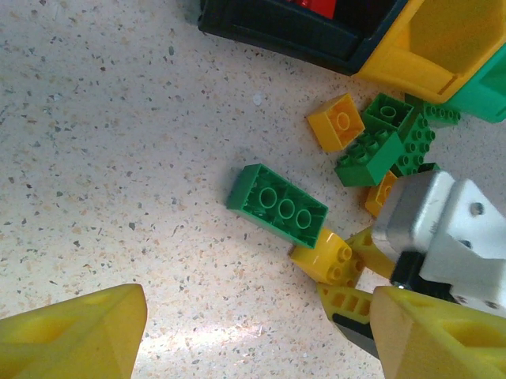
[request] If only the gripper can be moved, which way, left or right, should it go in the camera image to line up with the yellow brick at (336,122)?
a: right
b: left
[reply] a
[request] Sweeping left in the camera image, does the gripper travel away from or toward the yellow brick at (336,122)?
a: toward
b: away from
[reply] b
[request] Turning the photo upside down by flipping it top to bottom, on which side would the yellow rectangular open-top plastic bin at (439,41) appear, left or right?
a: left
b: right
[reply] b
